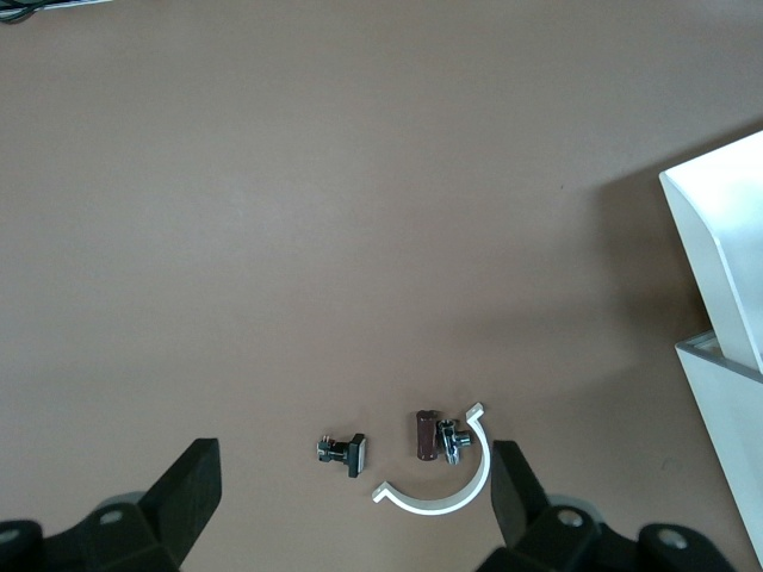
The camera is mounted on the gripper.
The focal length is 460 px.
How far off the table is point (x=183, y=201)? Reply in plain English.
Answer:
Relative to the table, the height of point (x=183, y=201) is 0.000m.
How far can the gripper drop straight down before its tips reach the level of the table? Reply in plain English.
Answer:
To bring its tips level with the table, the hand must descend 0.460m.
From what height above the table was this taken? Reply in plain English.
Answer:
The camera is 0.614m above the table.
